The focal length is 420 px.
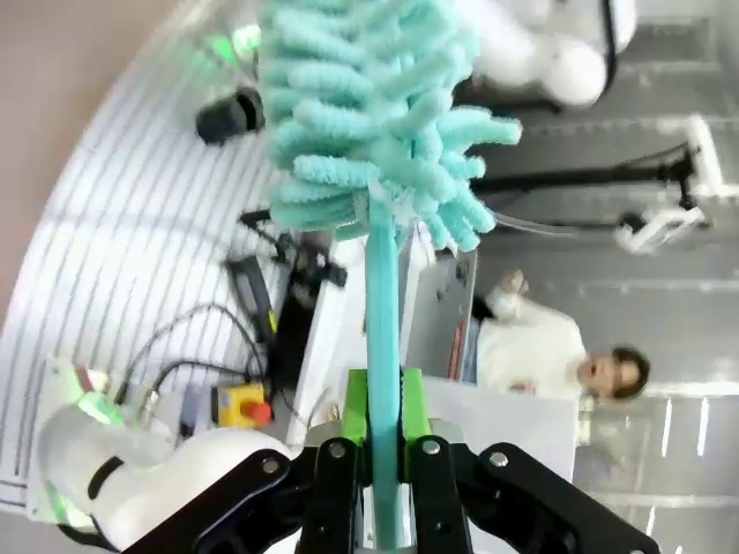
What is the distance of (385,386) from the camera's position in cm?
12.0

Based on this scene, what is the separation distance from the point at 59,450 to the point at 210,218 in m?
0.45

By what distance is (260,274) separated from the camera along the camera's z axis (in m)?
0.74

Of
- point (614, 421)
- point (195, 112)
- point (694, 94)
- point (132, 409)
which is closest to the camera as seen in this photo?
point (132, 409)

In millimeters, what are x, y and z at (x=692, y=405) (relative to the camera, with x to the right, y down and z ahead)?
(1844, 703, 1824)

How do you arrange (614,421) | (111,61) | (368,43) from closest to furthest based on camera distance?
1. (368,43)
2. (111,61)
3. (614,421)

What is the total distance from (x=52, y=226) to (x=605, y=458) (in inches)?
101.24

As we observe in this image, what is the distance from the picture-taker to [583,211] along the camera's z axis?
2450 mm

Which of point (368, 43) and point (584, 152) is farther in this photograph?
point (584, 152)

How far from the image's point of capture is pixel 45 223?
440mm

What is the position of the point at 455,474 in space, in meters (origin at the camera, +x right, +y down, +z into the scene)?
(0.022, 0.050, 0.099)

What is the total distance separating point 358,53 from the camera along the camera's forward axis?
0.372 feet

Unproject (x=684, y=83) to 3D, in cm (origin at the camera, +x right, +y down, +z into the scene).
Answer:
(245.1, -155.8, 234.1)

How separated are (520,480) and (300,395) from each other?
666 mm

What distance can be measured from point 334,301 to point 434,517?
73.8 centimetres

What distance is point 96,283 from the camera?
0.51 meters

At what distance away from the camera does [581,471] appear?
201.1 cm

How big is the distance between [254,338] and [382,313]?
68.8cm

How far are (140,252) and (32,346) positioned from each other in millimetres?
221

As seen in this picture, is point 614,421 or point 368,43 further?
point 614,421

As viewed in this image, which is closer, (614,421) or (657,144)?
(614,421)

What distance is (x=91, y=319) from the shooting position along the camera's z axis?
1.642 feet

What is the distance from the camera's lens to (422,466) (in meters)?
0.10
